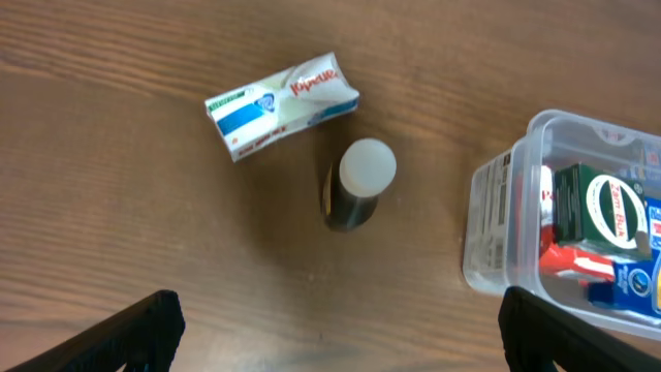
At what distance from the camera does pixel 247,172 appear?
0.286 metres
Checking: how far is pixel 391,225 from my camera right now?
0.290 metres
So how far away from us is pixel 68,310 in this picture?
0.243 metres
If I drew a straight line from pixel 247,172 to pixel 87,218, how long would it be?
0.128 metres
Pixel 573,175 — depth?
0.256 metres
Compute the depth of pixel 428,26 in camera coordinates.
0.351 metres
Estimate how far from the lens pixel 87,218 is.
0.261 metres
